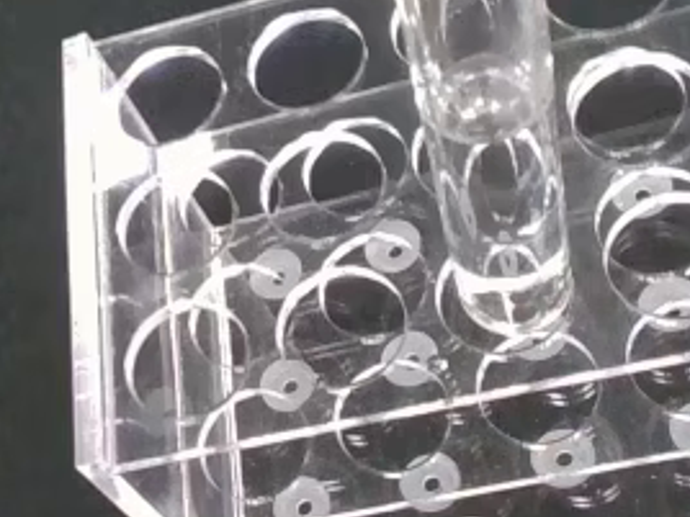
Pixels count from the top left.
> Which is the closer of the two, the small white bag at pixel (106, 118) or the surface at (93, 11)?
Not visible
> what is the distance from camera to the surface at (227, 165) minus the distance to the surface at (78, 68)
Roughly 44 mm
